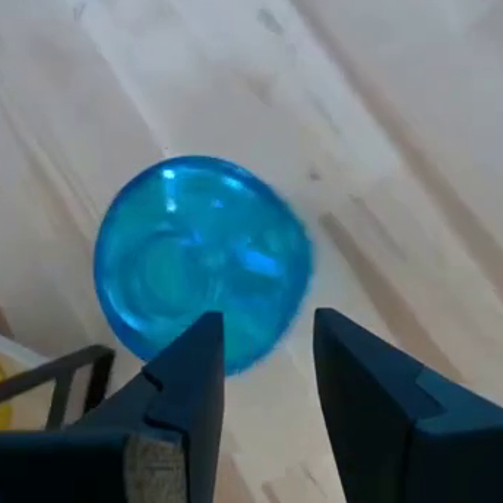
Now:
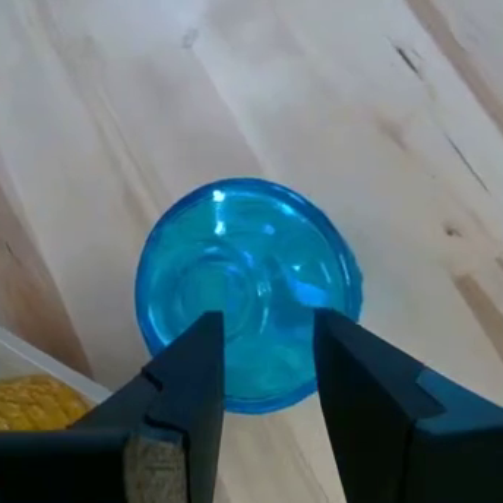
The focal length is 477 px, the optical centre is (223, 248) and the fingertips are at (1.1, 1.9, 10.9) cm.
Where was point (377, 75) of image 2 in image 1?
[247, 39]
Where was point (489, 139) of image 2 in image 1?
[340, 90]
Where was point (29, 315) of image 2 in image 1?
out of view
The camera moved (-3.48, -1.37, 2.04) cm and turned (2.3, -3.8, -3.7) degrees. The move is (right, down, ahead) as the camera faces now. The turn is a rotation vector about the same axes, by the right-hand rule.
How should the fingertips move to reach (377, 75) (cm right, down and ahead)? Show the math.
Match in image 1: (247, 39)
Lens distortion: small
Without the rotation = (247, 39) rotated by (-2.3, 3.8, 3.7) degrees = (291, 63)
Parallax in x = 291 - 377 = -86 px
Pixels from centre = 291 - 223 = 68 px
Depth = (focal length · move right - pixels from centre · move ahead) / parallax = (477 · (-3.48) - 68 · 2.04) / (-86) = (-1659.96 - 138.72) / (-86) = -1798.68 / (-86) = 20.9 cm
Right of the camera = (x - centre x) · depth / focal length = (377 - 223) · 20.9 / 477 = 6.7 cm
Down from the camera = (y - centre y) · depth / focal length = (75 - 248) · 20.9 / 477 = -7.6 cm
From the fingertips = (right, down, depth) - fingertips = (6.7, -7.6, 20.9) - (1.1, 1.9, 10.9) = (5.6, -9.5, 10.0) cm
If I closed now, would that point be between the fingertips? no
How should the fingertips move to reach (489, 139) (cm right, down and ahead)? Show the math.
Match in image 1: (340, 90)
Lens distortion: small
Without the rotation = (340, 90) rotated by (-2.3, 3.8, 3.7) degrees = (382, 117)
Parallax in x = 382 - 489 = -107 px
Pixels from centre = 382 - 223 = 159 px
Depth = (focal length · move right - pixels from centre · move ahead) / parallax = (477 · (-3.48) - 159 · 2.04) / (-107) = (-1659.96 - 324.36) / (-107) = -1984.32 / (-107) = 18.5 cm
Right of the camera = (x - centre x) · depth / focal length = (489 - 223) · 18.5 / 477 = 10.3 cm
Down from the camera = (y - centre y) · depth / focal length = (139 - 248) · 18.5 / 477 = -4.2 cm
From the fingertips = (right, down, depth) - fingertips = (10.3, -4.2, 18.5) - (1.1, 1.9, 10.9) = (9.2, -6.1, 7.6) cm
If I closed now, would that point be between the fingertips? no
